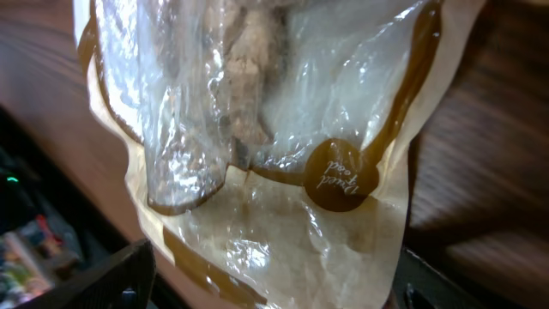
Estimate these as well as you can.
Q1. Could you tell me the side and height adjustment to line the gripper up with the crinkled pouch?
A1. 0.2 cm left and 4.9 cm up should do it.

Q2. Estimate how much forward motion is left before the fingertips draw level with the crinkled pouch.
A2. Around 2.1 cm to go.

